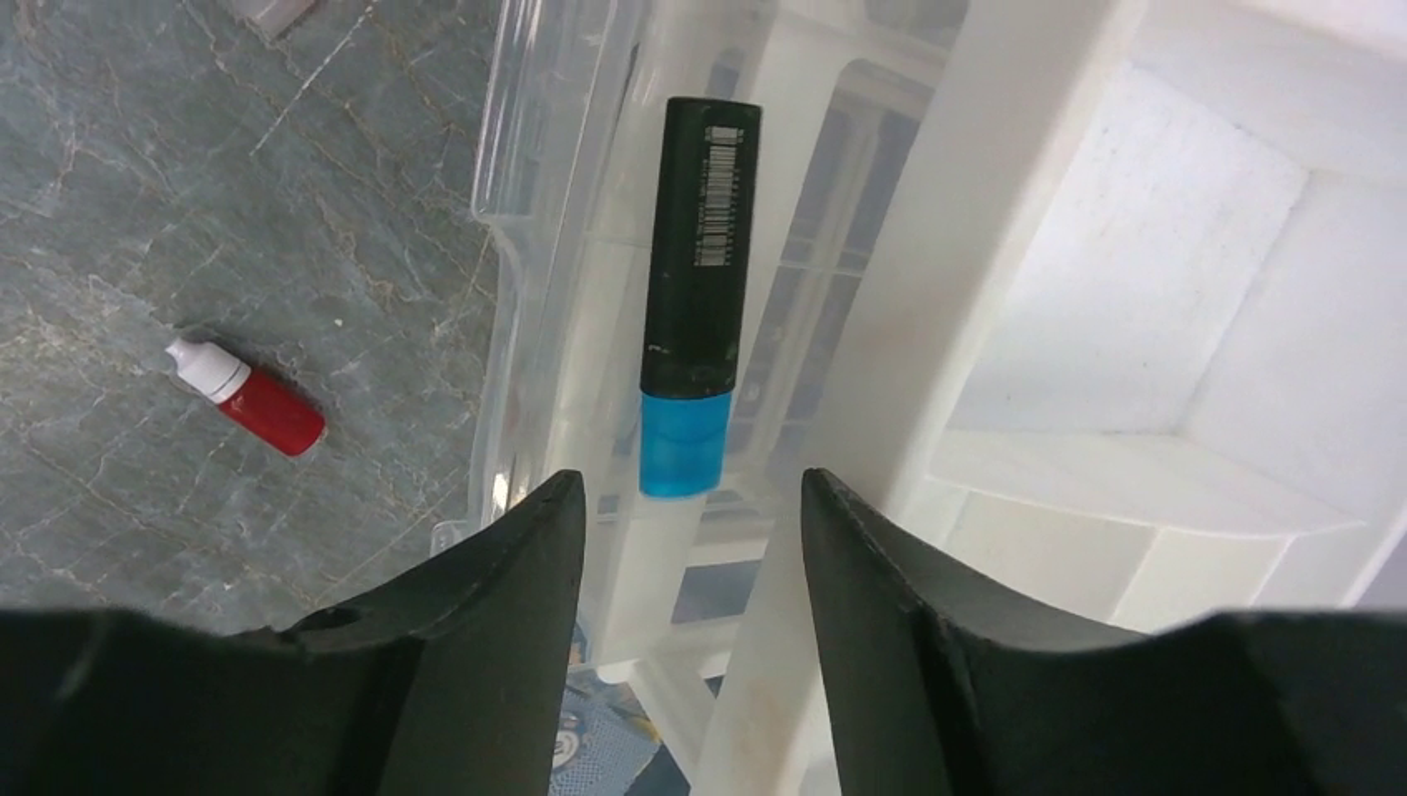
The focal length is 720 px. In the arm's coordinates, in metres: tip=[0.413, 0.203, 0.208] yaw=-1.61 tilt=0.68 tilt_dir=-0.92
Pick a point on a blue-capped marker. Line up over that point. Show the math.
Blue-capped marker: pixel (710, 125)
Where the gripper would land: (447, 256)
Error right in the image ≈ 0.030 m
Error up in the image ≈ 0.064 m
Image right, in the arm's axes = (cos(yaw), sin(yaw)) = (cos(-1.61), sin(-1.61)) = (-0.039, -0.999)
Image up, in the arm's axes = (-sin(yaw), cos(yaw)) = (0.999, -0.039)
Move = error right × image right + error up × image up = 0.030 × (-0.039, -0.999) + 0.064 × (0.999, -0.039) = (0.063, -0.032) m
New position = tip + move = (0.413, 0.203) + (0.063, -0.032) = (0.476, 0.171) m
Length of the move = √(0.063² + (-0.032)²) = 0.071 m
Lined up before the move (within 0.02 m)? 0.071 ≥ 0.02, so no
